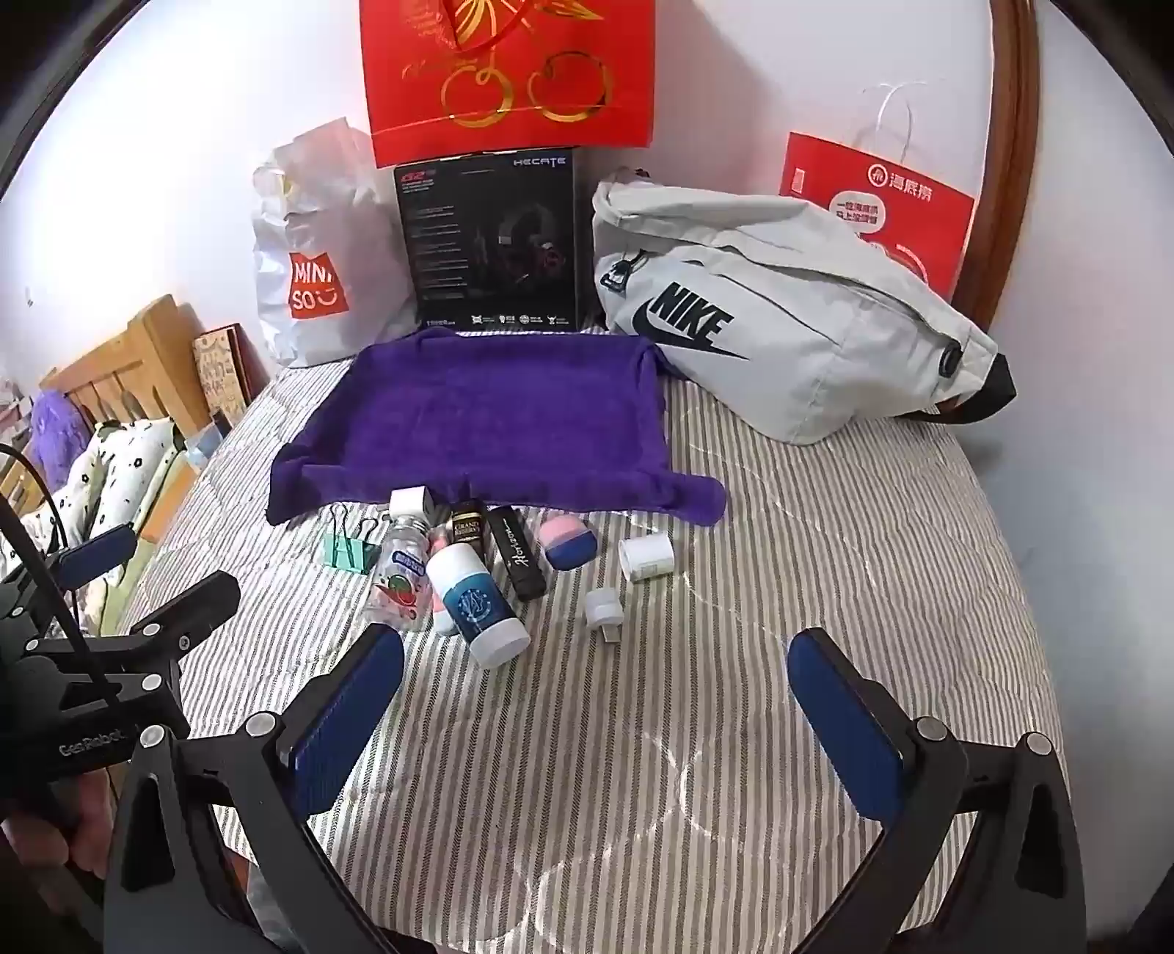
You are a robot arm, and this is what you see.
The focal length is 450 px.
> Given that the grey Nike bag at (764, 299) won't move, must the pink-and-blue sponge go left or right to reach it?
right
> Relative to the grey Nike bag at (764, 299), is the pink-and-blue sponge up or down in the image?
down
> With the gripper fingers opening to 1.7 cm, is the pink-and-blue sponge narrow enough to fit between them?
no
